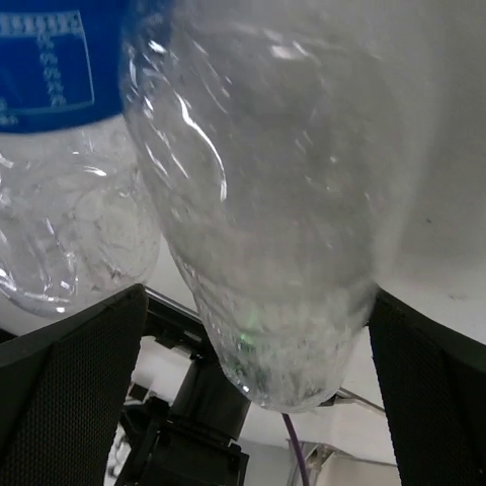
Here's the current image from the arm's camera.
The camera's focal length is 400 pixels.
For alignment with the white-blue label, the direction of travel is left.
The camera's distance to the white-blue label comes out to seventy-one millimetres.
